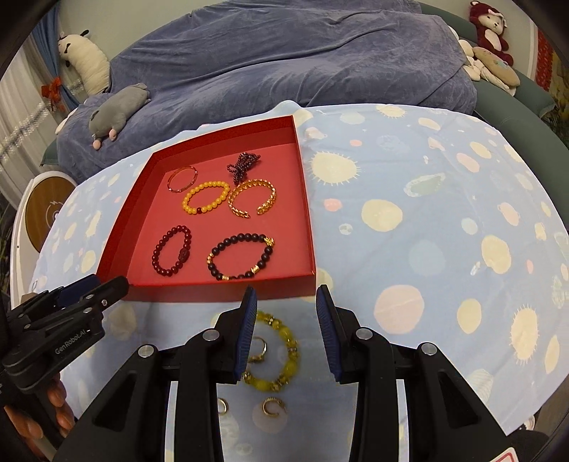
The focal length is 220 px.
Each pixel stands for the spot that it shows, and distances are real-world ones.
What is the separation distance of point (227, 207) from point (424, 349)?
24.9cm

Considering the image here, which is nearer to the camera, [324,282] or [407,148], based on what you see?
[324,282]

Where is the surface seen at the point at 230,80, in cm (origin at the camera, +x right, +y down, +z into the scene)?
(-23.7, -67.6, 74.4)

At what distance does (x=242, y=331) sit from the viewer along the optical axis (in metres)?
0.084

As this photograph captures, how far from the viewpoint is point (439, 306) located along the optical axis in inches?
6.26

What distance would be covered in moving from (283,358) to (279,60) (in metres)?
1.167

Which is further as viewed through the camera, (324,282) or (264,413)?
(324,282)

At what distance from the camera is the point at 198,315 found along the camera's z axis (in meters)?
0.194

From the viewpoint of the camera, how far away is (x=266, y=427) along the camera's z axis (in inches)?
5.12

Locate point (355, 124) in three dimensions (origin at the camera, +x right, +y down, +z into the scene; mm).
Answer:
(122, -200, 333)

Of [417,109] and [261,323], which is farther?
[417,109]

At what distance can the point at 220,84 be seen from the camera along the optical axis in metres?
0.749

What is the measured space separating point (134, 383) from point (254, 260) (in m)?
0.170

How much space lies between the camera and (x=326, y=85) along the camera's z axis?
67.2cm

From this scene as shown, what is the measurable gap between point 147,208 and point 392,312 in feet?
1.138

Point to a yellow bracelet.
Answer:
[284,355]

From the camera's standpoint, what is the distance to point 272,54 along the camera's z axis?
0.843 meters

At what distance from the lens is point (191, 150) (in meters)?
0.312
